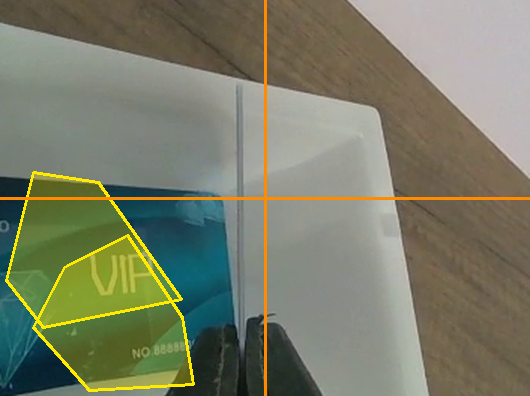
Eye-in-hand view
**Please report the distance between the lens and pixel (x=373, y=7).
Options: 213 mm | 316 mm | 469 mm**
316 mm

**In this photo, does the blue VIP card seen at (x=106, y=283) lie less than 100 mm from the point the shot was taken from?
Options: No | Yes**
No

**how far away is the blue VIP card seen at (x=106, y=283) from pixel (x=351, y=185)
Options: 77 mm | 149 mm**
77 mm

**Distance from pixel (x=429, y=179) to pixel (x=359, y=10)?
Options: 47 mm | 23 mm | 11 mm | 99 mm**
99 mm

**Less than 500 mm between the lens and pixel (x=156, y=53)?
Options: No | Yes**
Yes

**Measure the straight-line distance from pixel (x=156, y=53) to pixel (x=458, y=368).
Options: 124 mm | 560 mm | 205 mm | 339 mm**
205 mm

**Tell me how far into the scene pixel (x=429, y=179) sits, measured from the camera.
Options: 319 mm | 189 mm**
319 mm

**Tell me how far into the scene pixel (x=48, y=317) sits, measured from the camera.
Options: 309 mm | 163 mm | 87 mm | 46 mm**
163 mm

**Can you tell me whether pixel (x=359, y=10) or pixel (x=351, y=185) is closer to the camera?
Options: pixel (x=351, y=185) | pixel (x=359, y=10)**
pixel (x=351, y=185)

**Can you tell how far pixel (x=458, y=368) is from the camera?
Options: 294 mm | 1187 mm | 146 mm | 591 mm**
294 mm

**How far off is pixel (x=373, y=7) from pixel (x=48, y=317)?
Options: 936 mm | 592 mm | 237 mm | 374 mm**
237 mm

